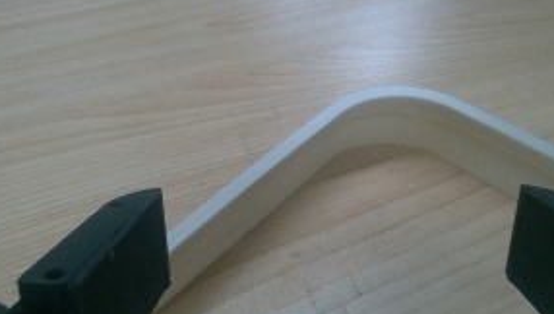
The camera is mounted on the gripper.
Prompt: the depth at the white bin at pixel 386,117 (centimeters)?
Response: 17.8 centimetres

Prompt: Which one is more distant from the lens: the point at 541,311 or the point at 258,113?
Response: the point at 258,113

Prompt: how far past the point at 545,159 is the point at 181,109, depth-wise
[centimeters]
Response: 6.7 centimetres

Prompt: How far does the camera sit from the point at 217,20 (centimeters)?
Response: 26.7 centimetres

Prompt: Find the depth of the point at 101,99. [centimeters]
Response: 22.0 centimetres

Prompt: i need the depth for the point at 97,218
[centimeters]
Response: 8.3 centimetres

